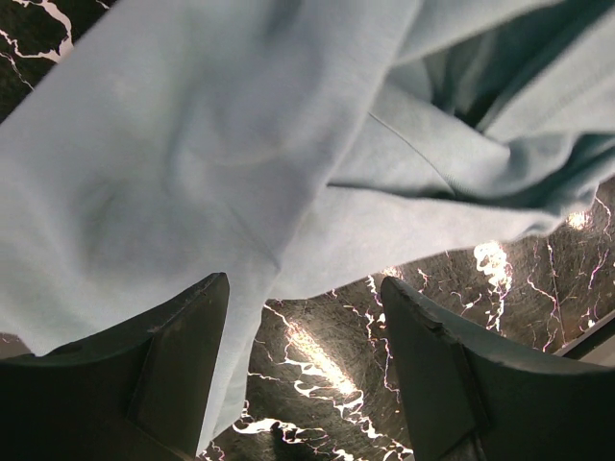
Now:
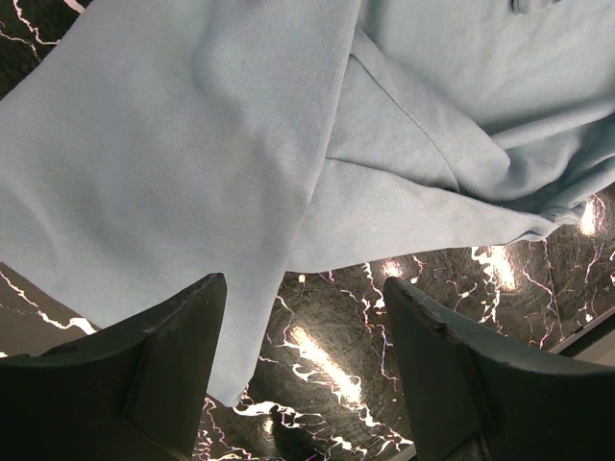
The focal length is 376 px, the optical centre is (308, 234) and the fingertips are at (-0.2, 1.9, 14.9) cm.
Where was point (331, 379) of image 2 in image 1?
[333, 394]
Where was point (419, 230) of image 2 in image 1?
[414, 238]
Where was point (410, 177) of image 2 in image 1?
[396, 190]
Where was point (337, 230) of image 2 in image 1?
[325, 252]
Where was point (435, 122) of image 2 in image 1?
[419, 130]
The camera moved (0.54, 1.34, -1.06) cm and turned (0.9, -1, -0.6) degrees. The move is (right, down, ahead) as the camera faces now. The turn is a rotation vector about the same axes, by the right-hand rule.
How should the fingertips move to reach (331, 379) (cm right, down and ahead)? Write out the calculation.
Same point in image 1: (333, 394)
Lens distortion: small
With the camera's turn undone = (333, 394) rotated by (-0.9, 1, 0.6) degrees = (338, 402)
Disparity in y = 402 − 379 = 23 px
Pixels from centre = 402 − 234 = 168 px
Depth = (focal length × move down − pixels from centre × move ahead) ÷ disparity = (376 × 1.34 − 168 × (-1.06)) ÷ 23 = (503.84 − (-178.08)) ÷ 23 = 681.92 ÷ 23 = 29.6 cm
Right of the camera = (x − centre x) × depth ÷ focal length = (331 − 308) × 29.6 ÷ 376 = 1.8 cm
Down from the camera = (y − centre y) × depth ÷ focal length = (379 − 234) × 29.6 ÷ 376 = 11.4 cm
From the fingertips = (right, down, depth) − fingertips = (1.8, 11.4, 29.6) − (-0.2, 1.9, 14.9) = (2.0, 9.5, 14.7) cm
Is that point where the fingertips would close? no
